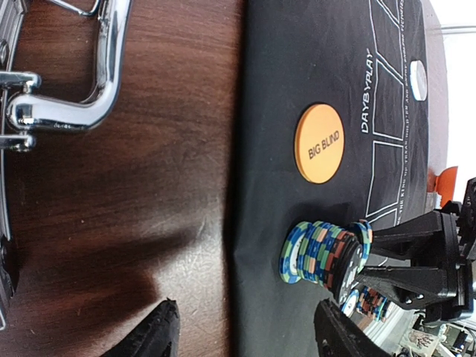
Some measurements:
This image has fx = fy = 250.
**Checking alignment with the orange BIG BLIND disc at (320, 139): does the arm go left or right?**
right

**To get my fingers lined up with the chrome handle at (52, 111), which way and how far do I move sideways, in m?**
0.051 to the left

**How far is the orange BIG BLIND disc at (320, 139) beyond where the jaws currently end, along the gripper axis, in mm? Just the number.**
79

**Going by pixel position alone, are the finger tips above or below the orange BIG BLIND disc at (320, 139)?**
below

